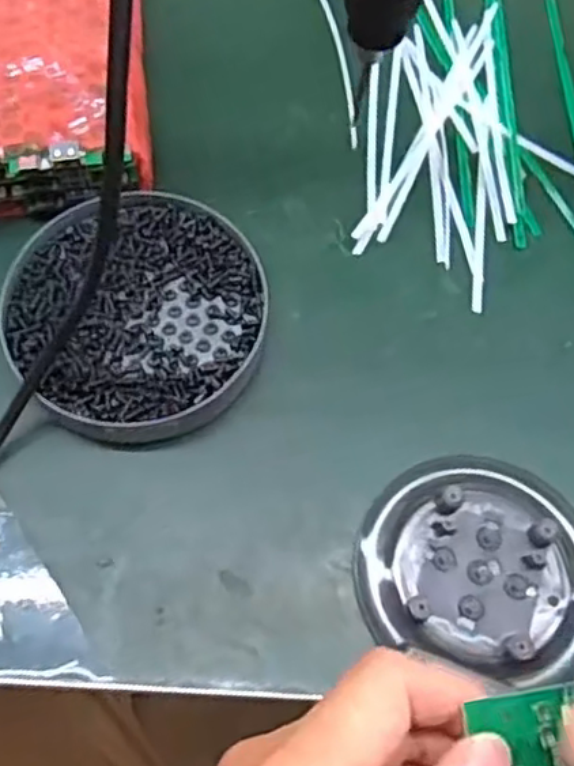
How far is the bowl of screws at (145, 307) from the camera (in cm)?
35.8
